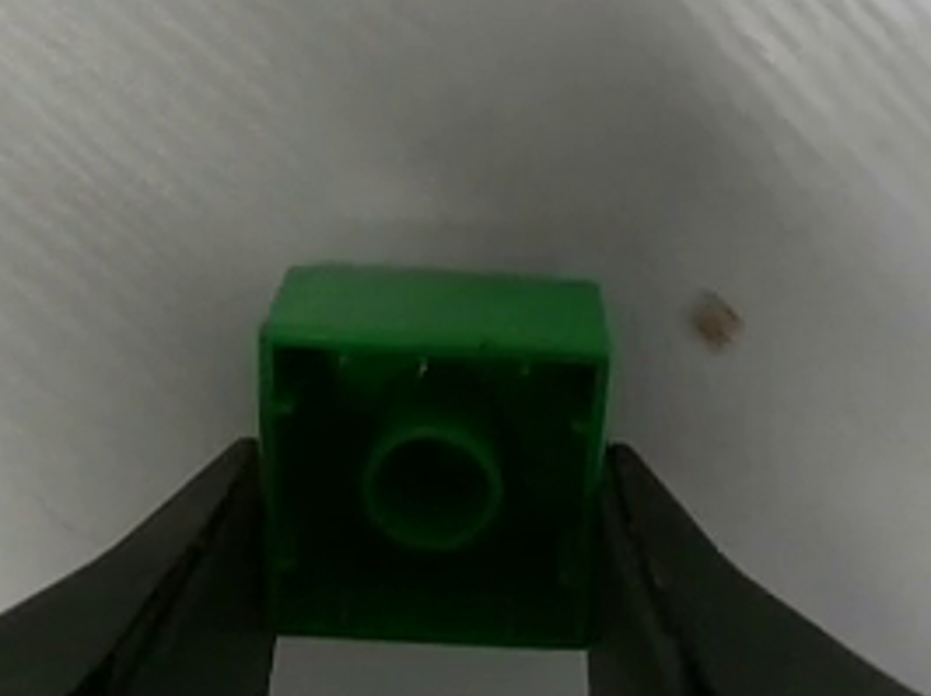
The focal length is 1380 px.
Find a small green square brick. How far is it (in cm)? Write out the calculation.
Pixel: (435, 403)
Endpoints: (417, 637), (439, 274)
Apparent size = √((439 − 417)² + (637 − 274)²) = 364 px
Real size ≈ 3.7 cm
Depth = focal length × real size ÷ apparent size = 1380 × 3.7 ÷ 364 = 14.0 cm
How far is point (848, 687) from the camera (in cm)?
8.3
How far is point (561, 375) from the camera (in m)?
0.13
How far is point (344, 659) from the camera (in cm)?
16.2
